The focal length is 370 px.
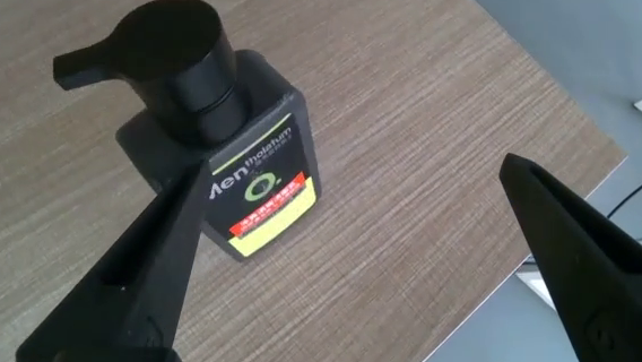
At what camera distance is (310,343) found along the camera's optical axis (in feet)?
0.67

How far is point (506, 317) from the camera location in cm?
108.9

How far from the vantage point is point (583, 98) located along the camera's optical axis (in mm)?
1252

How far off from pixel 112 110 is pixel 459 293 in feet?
0.80

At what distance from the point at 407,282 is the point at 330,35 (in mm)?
177

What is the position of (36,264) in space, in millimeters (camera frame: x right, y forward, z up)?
(-158, 205, -46)

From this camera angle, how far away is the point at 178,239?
9.4 cm

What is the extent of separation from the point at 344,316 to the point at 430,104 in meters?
0.15

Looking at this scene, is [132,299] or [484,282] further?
[484,282]

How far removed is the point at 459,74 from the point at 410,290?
0.16 metres

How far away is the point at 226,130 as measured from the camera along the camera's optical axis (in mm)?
119

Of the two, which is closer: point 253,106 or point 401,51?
point 253,106

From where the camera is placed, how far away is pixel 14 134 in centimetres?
22.5

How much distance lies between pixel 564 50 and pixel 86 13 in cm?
149.7

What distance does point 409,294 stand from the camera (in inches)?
8.60

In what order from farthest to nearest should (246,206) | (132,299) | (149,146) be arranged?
(246,206), (149,146), (132,299)

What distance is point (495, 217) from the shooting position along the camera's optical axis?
0.24 m

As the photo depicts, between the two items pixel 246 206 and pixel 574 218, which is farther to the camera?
pixel 246 206

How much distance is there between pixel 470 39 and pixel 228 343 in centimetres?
26.5

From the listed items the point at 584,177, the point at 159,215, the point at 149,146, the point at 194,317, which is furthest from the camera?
the point at 584,177

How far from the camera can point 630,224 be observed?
114.6 cm

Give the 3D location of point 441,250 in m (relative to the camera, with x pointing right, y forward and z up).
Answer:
(0.075, 0.228, -0.043)

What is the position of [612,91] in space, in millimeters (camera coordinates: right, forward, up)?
(1021, 1276, 315)
